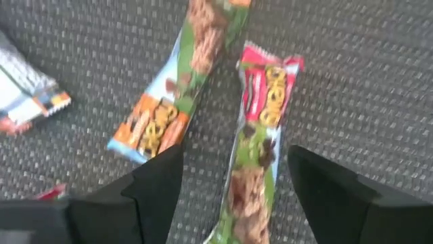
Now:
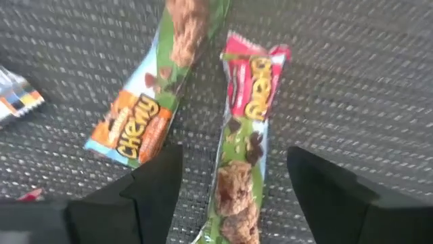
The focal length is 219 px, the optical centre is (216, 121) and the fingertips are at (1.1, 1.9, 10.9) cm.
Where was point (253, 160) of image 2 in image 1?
[266, 165]
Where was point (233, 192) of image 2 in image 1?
[246, 194]
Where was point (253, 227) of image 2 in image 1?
[263, 229]
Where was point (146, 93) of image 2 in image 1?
[166, 97]
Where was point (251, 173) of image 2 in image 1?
[263, 178]
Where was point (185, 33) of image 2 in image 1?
[204, 42]
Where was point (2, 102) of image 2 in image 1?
[34, 101]
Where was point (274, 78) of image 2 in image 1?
[288, 87]
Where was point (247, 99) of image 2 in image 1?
[262, 106]
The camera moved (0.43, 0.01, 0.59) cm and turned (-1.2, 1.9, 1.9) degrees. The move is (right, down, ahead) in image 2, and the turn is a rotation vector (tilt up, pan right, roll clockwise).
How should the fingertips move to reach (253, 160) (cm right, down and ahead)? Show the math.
Match in image 1: (266, 165)
Lens distortion: small
Without the rotation = (266, 165) rotated by (1.2, -1.9, -1.9) degrees = (260, 158)
Parallax in x = 260 - 253 = 7 px, too small to triangulate
Depth ≈ 10.6 cm
Right of the camera = (x - centre x) · depth / focal length = (253 - 216) · 10.6 / 219 = 1.8 cm
Down from the camera = (y - centre y) · depth / focal length = (160 - 121) · 10.6 / 219 = 1.9 cm
Offset = (right, down, depth) - fingertips = (1.8, 1.9, 10.6) - (1.1, 1.9, 10.9) = (0.7, 0.0, -0.3) cm
Between the fingers? yes
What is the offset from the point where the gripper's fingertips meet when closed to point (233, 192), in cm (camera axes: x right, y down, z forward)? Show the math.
Match in image 1: (246, 194)
Lens distortion: small
Without the rotation = (246, 194) rotated by (1.2, -1.9, -1.9) degrees = (241, 188)
Parallax in x = 241 - 233 = 8 px, too small to triangulate
Depth ≈ 10.5 cm
Right of the camera = (x - centre x) · depth / focal length = (233 - 216) · 10.5 / 219 = 0.8 cm
Down from the camera = (y - centre y) · depth / focal length = (192 - 121) · 10.5 / 219 = 3.4 cm
Offset = (right, down, depth) - fingertips = (0.8, 3.4, 10.5) - (1.1, 1.9, 10.9) = (-0.3, 1.5, -0.4) cm
Between the fingers? maybe
